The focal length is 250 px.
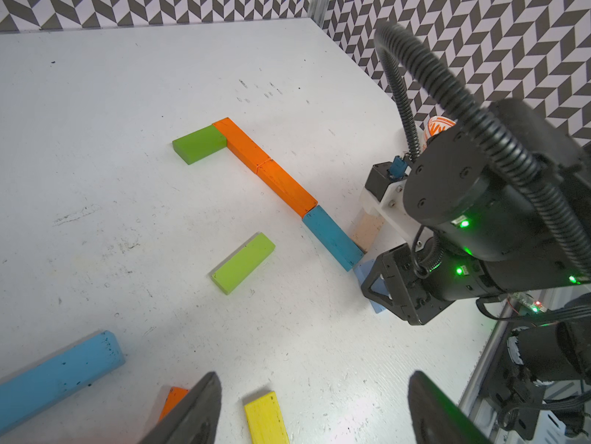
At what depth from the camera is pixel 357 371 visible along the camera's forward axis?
10.16 inches

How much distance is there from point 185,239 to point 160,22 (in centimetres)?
41.7

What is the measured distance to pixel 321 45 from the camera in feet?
2.007

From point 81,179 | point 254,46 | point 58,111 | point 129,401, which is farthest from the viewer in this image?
point 254,46

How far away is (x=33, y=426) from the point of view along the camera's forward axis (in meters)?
0.179

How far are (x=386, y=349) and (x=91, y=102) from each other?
46.7cm

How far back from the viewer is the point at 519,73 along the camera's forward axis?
17.44 inches

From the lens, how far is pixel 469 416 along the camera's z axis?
26.2 cm

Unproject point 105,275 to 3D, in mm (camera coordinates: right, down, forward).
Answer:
(-180, 49, 241)

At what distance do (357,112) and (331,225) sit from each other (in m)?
0.287

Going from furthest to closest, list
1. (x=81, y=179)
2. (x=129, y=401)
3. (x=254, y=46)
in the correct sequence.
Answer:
(x=254, y=46) → (x=81, y=179) → (x=129, y=401)

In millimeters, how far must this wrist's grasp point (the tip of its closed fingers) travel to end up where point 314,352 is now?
181

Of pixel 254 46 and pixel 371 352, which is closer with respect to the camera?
pixel 371 352

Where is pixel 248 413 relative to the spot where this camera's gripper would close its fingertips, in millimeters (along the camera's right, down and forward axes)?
(-45, 99, 114)

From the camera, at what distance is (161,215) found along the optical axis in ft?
0.939

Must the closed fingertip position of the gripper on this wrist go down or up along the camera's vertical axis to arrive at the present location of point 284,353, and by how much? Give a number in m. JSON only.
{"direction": "down", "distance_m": 0.071}

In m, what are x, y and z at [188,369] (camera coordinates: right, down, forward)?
(-0.096, 0.125, 0.220)

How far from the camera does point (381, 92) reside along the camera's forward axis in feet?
1.902

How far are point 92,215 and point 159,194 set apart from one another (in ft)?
0.215

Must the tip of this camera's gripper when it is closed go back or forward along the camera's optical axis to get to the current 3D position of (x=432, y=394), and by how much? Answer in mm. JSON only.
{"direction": "back", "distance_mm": 18}

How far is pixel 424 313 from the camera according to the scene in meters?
0.207

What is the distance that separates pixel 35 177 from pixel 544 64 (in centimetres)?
73.3

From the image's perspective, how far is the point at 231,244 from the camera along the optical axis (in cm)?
29.2

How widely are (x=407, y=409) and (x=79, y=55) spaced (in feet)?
1.959

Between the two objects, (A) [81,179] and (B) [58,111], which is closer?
(A) [81,179]

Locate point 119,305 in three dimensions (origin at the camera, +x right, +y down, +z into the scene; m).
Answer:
(-0.163, 0.073, 0.231)
